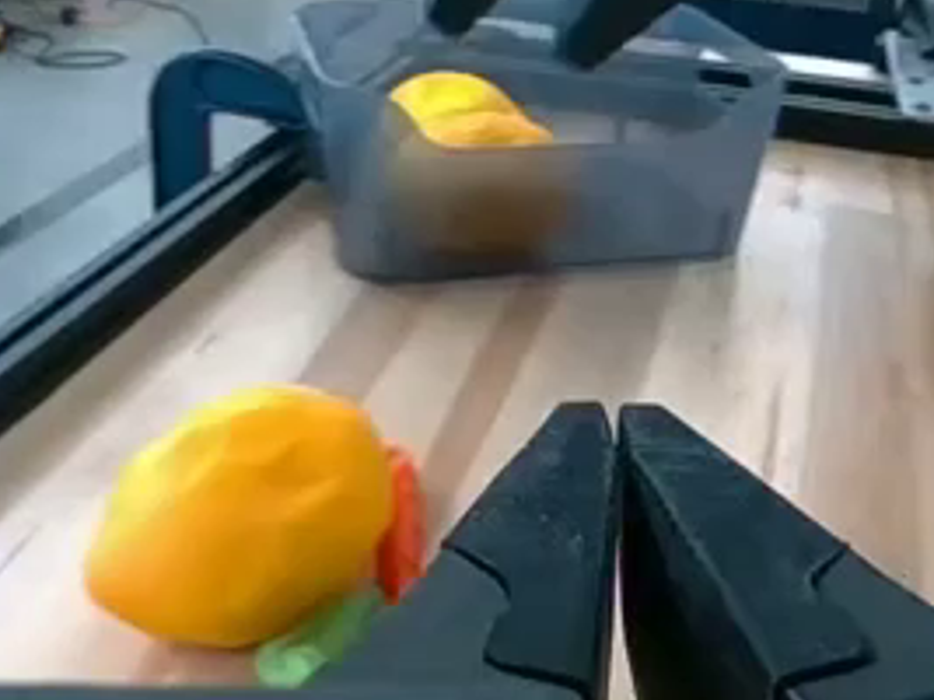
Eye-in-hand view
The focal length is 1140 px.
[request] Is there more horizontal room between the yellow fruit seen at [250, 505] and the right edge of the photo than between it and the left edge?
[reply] yes
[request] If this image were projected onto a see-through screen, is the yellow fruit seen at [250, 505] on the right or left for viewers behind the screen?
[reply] right
